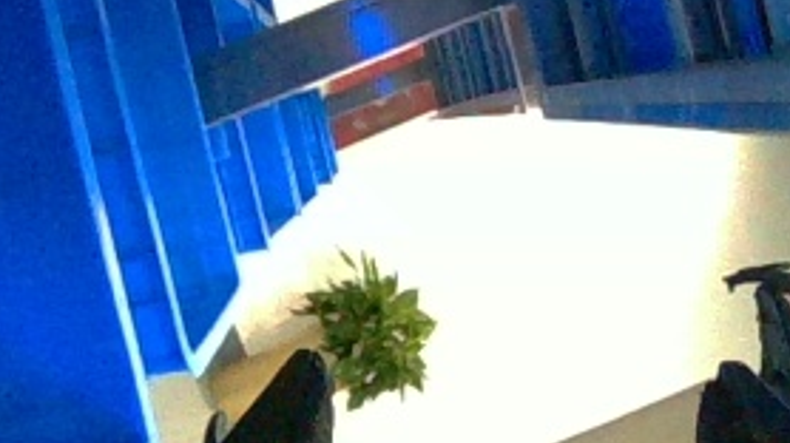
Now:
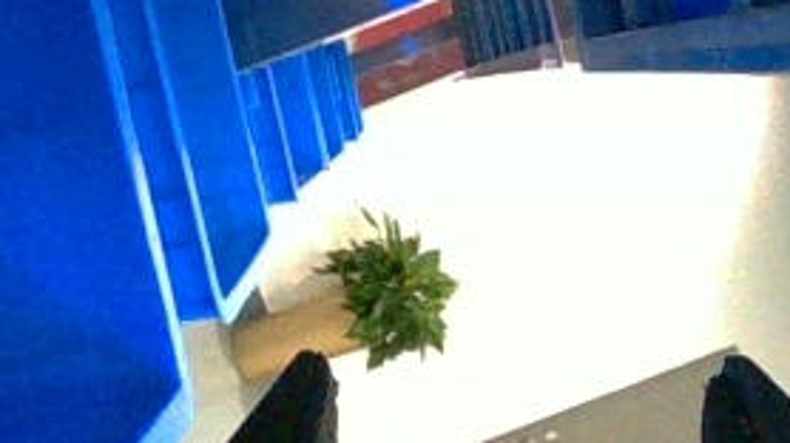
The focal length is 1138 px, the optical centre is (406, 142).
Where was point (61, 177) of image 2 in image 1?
[30, 243]
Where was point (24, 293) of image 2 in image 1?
out of view
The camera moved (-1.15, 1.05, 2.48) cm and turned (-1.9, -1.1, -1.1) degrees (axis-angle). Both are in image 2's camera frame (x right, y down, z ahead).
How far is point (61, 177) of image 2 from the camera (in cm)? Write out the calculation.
Same point in image 1: (30, 243)
Lens distortion: small
Corrected for the turn = (30, 243) rotated by (1.9, 1.1, 1.1) degrees = (53, 198)
Disparity in y = 198 - 177 = 21 px
Pixels from centre = 198 - 142 = 56 px
Depth = (focal length · move down - pixels from centre · move ahead) / disparity = (1138 · 1.05 - 56 · 2.48) / 21 = (1194.9 - 138.88) / 21 = 1056.02 / 21 = 50.3 cm
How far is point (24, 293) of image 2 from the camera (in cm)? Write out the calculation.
Same point in image 1: out of view, so can't triangulate
Depth by eye ≈ 50.8 cm
